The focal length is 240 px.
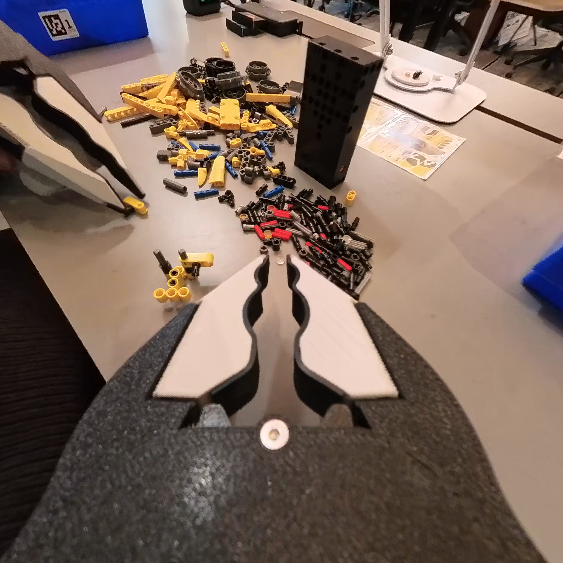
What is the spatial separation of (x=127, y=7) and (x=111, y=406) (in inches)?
24.56

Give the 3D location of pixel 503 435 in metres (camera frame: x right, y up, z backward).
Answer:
(0.137, -0.095, -0.150)

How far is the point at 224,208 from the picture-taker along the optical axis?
235 mm

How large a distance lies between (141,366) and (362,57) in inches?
9.34

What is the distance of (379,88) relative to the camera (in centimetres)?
38.9

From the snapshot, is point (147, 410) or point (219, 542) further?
point (147, 410)

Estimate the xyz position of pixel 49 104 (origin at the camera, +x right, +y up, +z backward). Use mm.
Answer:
(-175, 133, -181)

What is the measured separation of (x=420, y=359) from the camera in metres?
0.074

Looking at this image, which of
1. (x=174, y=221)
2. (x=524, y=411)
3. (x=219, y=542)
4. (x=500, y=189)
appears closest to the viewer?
(x=219, y=542)

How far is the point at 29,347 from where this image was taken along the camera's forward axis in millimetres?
155

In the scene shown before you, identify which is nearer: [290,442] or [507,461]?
[290,442]

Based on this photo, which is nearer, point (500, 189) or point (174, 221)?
point (174, 221)

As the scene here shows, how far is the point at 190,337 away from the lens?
81 mm

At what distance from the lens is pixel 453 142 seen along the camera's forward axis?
1.069 ft

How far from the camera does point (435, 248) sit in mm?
226

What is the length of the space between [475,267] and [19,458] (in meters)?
0.339

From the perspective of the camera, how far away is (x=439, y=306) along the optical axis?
0.195 m

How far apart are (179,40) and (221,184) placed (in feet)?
1.364

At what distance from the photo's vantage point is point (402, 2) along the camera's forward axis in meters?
1.550

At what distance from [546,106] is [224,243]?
583 millimetres

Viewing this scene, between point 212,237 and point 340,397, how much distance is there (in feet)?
0.603

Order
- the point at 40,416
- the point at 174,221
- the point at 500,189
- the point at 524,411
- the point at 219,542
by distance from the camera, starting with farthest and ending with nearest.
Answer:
the point at 500,189 → the point at 174,221 → the point at 524,411 → the point at 40,416 → the point at 219,542

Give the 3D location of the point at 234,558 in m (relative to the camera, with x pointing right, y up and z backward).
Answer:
(-0.007, -0.043, -0.037)
